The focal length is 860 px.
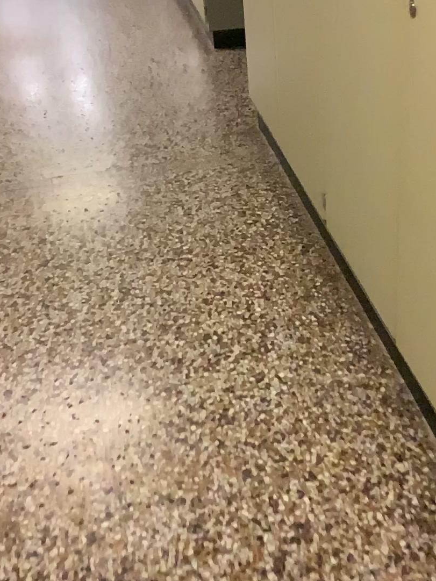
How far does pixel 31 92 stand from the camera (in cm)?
449

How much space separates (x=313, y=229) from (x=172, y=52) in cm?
233

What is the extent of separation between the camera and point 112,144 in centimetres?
378

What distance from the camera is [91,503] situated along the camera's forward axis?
75.7 inches

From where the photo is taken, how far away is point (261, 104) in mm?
3123

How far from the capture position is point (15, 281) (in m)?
2.80

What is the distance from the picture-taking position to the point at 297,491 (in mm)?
1893

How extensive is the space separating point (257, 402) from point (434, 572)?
636mm

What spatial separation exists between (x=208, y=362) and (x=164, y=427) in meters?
0.27

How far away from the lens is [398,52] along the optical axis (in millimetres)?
1722

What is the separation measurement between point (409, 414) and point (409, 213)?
1.74 ft

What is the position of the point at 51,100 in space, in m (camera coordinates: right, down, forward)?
(-0.85, -0.97, 4.35)

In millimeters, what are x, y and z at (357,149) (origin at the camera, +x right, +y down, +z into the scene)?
(348, -353, 2123)

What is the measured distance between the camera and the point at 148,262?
284cm

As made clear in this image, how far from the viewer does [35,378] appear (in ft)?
7.66

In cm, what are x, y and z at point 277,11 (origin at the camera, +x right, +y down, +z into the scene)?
(19, -89, 271)
